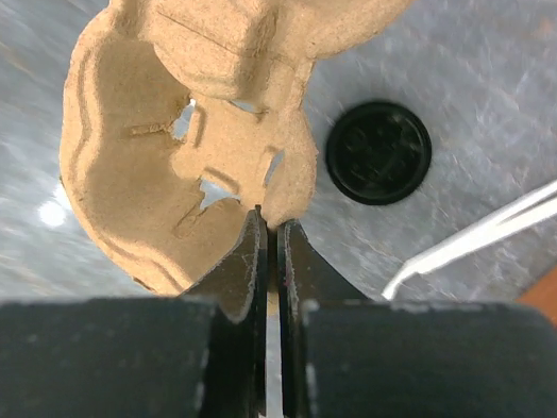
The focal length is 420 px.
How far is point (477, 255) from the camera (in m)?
0.38
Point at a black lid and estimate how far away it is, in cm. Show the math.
Position in the image: (378, 147)
Endpoints: (325, 153), (431, 153)
Size in pixels = 431 - 325 = 106 px
True size ≈ 8.8 cm
Depth = focal length × true size / size in pixels = 420 × 8.8 / 106 = 34.9 cm
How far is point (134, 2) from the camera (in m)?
0.13
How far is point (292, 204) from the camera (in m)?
0.12
